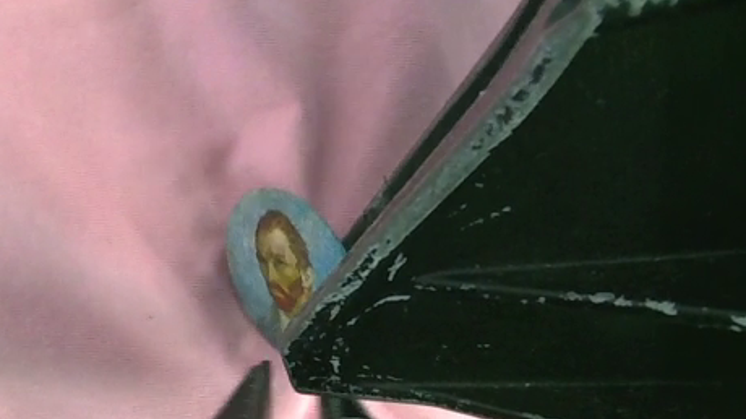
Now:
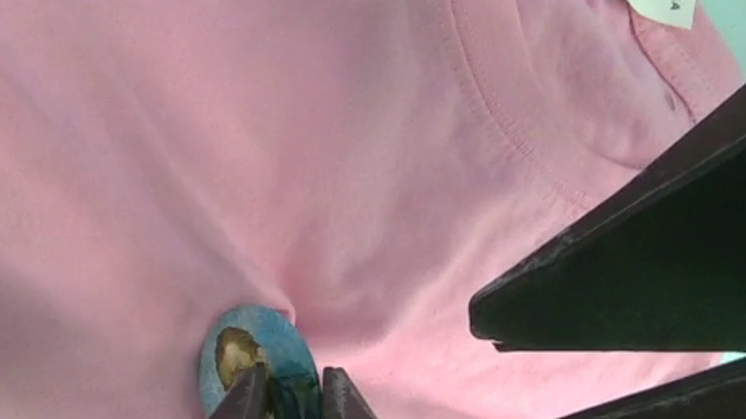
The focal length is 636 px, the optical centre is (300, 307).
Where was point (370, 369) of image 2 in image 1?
hidden
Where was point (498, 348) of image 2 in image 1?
moved
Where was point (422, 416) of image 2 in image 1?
hidden
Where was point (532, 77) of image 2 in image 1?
out of view
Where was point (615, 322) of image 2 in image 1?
moved
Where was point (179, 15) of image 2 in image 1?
out of view
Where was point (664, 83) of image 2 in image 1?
out of view
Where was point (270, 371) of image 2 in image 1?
moved
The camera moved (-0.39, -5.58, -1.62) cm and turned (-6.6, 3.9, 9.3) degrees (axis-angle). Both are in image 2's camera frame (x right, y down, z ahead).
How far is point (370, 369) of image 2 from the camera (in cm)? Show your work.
Match in image 1: hidden, so can't triangulate
Depth by eye ≈ 18.5 cm
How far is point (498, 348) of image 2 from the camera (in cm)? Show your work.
Match in image 1: it moved, so can't triangulate
Depth by eye ≈ 14.5 cm
